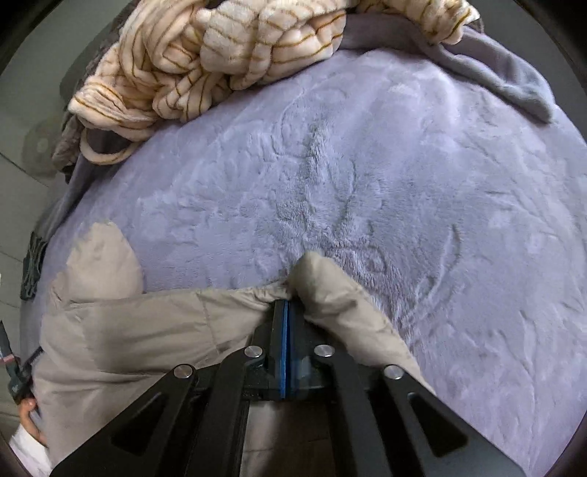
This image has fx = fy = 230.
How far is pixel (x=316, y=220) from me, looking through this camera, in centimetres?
11.5
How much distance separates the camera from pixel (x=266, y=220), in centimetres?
12.5
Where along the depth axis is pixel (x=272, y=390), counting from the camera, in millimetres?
65
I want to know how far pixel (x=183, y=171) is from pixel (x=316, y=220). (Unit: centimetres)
13.8
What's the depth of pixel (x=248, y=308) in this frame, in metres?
0.110
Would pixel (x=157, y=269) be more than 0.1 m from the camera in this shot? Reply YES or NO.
YES
